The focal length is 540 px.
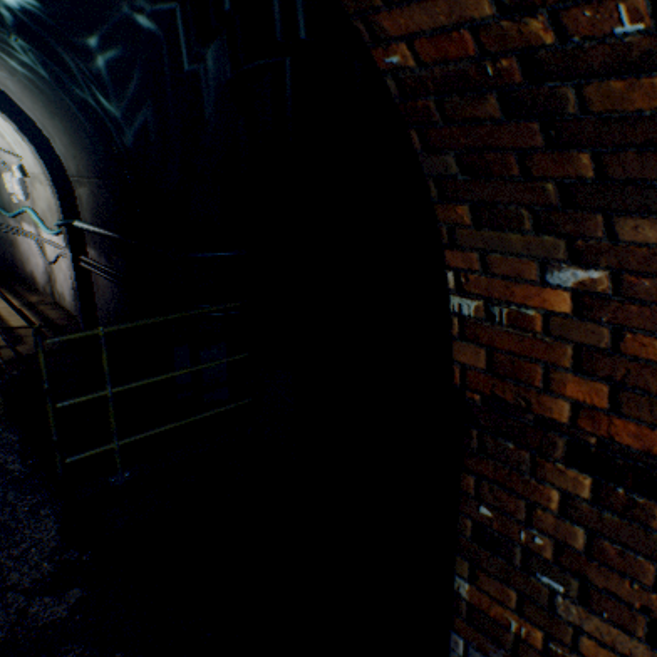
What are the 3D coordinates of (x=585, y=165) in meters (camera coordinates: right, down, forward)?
(0.59, -0.38, 1.20)

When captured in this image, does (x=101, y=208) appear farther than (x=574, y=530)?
Yes

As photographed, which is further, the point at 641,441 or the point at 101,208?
the point at 101,208

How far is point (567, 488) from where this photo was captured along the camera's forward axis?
67.1 inches

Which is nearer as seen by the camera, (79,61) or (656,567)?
(656,567)

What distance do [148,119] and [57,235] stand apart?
419 centimetres

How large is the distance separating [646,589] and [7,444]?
278 inches

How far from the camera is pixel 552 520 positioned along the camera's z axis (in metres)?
1.77

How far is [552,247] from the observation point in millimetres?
1414

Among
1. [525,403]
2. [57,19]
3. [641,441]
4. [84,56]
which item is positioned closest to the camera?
[641,441]

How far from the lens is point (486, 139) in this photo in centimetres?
133

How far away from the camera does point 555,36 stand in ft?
3.34

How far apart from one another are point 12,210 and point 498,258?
11718mm

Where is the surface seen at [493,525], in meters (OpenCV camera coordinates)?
(0.60, 0.70, 1.96)

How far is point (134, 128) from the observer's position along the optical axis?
16.2ft

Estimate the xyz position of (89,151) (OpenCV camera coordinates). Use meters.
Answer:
(-2.68, -2.01, 6.01)

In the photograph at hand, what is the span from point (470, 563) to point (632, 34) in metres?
1.84

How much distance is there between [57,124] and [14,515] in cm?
430

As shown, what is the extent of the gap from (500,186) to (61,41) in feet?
13.8

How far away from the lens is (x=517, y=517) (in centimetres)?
187

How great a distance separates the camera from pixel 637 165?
1.12 m

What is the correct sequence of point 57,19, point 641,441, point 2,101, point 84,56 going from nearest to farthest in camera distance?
point 641,441 < point 57,19 < point 84,56 < point 2,101

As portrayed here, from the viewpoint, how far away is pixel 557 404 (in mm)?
1621
